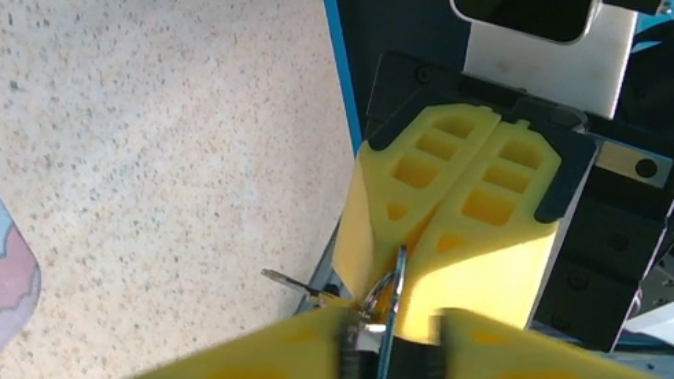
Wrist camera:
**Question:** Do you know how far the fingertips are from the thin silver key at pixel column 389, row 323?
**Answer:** 0.008 meters

